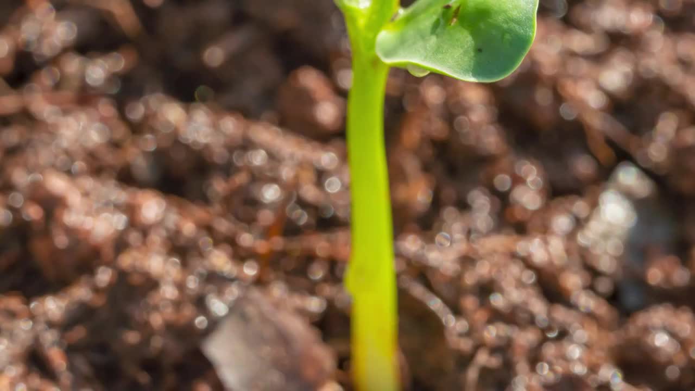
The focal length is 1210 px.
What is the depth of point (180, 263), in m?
0.103
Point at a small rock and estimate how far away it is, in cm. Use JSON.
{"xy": [267, 348], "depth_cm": 9.6}
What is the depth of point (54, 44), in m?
0.119
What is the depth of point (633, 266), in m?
0.110
